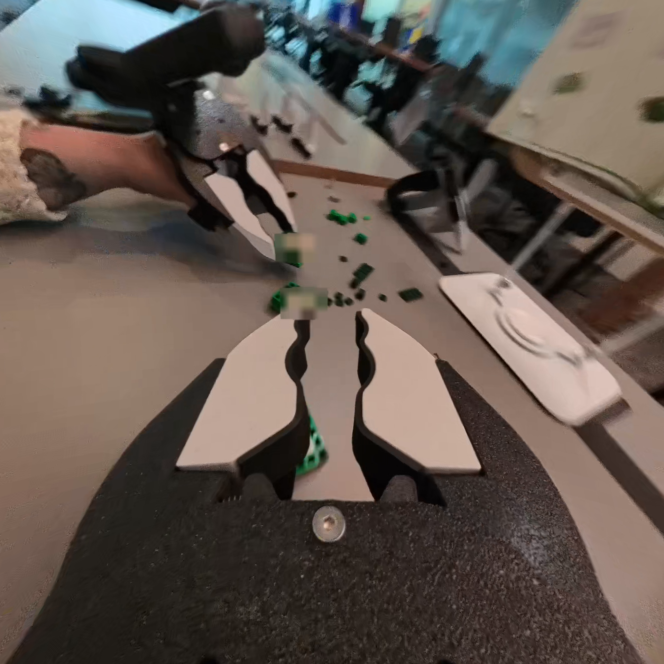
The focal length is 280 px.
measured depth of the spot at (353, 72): 133.9 in
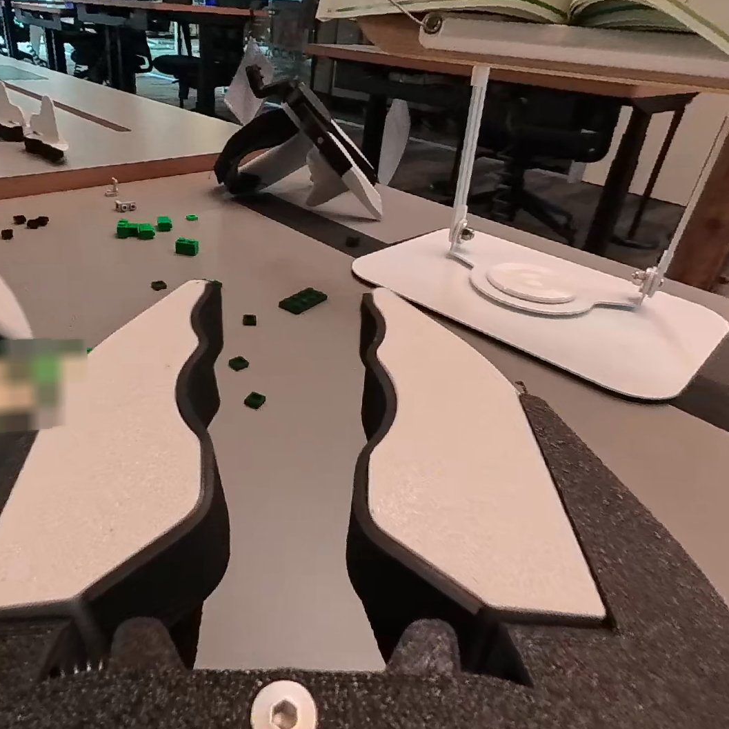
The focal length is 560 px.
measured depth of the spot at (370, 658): 7.0 in
